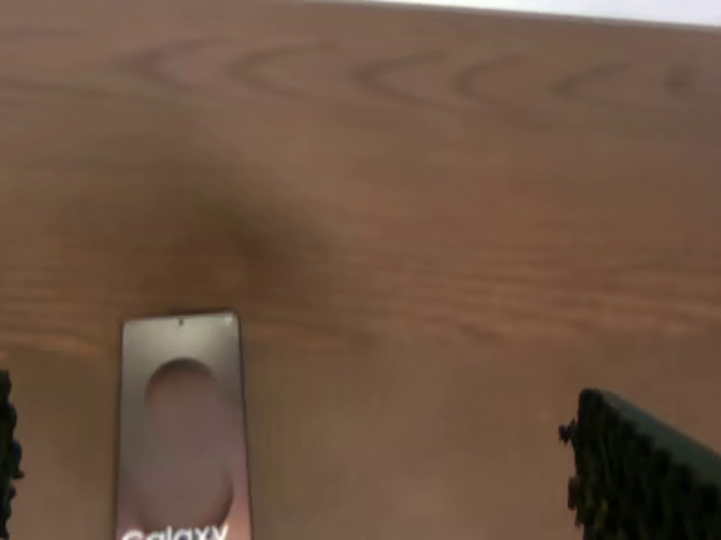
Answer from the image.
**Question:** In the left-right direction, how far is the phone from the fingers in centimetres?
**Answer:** Roughly 7.9 cm left for the phone.

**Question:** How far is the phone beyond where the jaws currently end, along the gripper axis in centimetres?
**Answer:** Around 20.9 cm forward.

